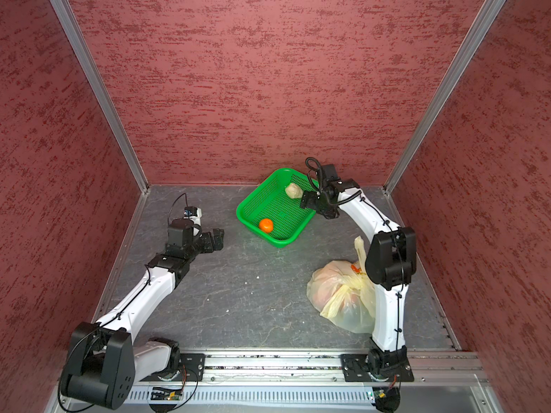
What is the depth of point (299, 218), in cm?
111.4
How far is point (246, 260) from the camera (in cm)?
98.6
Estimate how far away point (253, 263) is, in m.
0.979
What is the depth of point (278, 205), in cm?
116.1
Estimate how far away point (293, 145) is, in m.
1.088
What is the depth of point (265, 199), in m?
1.155
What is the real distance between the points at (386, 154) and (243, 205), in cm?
67.8
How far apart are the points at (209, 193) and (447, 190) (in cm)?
95.3
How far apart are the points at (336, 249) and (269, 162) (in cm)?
47.6
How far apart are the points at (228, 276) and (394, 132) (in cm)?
88.4
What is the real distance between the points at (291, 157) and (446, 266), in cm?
71.5
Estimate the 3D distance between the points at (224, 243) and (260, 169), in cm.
39.3
